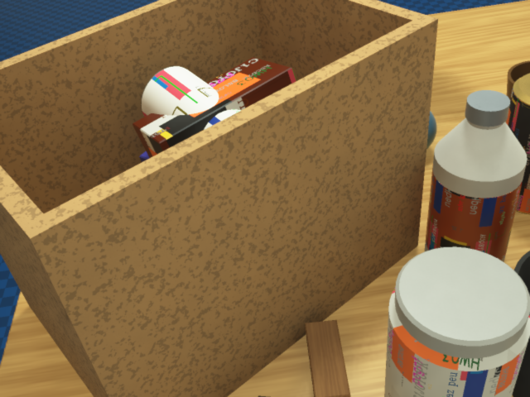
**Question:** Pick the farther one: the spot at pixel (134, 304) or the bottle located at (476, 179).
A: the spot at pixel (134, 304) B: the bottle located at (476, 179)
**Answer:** B

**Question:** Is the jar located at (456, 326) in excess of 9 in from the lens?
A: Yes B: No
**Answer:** A

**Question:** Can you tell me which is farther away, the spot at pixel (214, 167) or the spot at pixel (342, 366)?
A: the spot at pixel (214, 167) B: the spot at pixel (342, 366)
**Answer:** B

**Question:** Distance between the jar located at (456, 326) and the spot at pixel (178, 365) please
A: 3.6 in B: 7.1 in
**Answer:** B

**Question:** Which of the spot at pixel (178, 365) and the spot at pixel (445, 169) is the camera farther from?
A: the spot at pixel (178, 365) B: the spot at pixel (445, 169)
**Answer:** B

